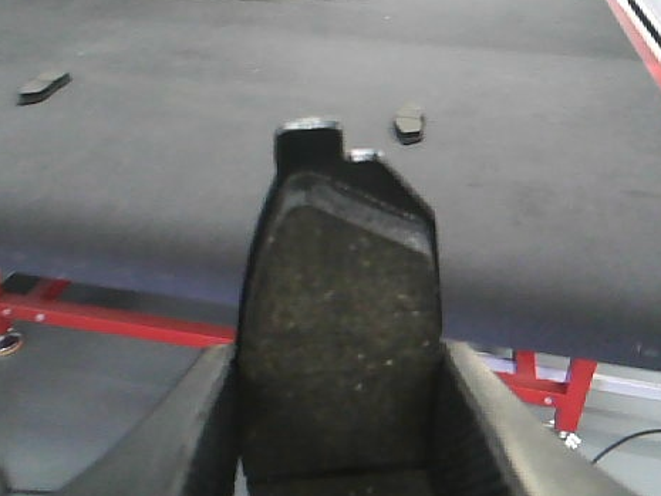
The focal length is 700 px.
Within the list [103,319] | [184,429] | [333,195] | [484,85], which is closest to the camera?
[184,429]

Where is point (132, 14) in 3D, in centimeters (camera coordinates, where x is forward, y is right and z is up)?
(129.2, -36.6, 43.2)

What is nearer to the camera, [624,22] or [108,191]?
[108,191]

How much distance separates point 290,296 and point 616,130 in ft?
2.964

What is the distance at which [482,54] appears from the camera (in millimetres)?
1183

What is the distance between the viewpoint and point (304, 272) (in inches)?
4.59

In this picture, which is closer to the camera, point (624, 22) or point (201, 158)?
point (201, 158)

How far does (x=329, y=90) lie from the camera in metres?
1.005

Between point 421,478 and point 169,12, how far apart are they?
133.8 centimetres

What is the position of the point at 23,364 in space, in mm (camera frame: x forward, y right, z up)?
(1697, -730, -277)

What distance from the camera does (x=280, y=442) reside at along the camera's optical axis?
0.117 metres

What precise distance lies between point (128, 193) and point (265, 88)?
341 millimetres

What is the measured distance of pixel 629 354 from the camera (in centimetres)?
64.2

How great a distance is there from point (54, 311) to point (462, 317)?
49.41 inches

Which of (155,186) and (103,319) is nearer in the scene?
(155,186)

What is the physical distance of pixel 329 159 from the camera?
0.358 feet

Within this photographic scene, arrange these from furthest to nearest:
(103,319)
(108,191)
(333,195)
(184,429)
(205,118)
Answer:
(103,319) → (205,118) → (108,191) → (333,195) → (184,429)

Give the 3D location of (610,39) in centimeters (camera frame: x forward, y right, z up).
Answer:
(129.1, 51.8, 38.8)

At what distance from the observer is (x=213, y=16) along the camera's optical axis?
1317 mm

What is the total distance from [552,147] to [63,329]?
1.385 metres

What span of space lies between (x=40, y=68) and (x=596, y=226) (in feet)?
2.622

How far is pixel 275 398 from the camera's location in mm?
117

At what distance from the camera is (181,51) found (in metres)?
1.125
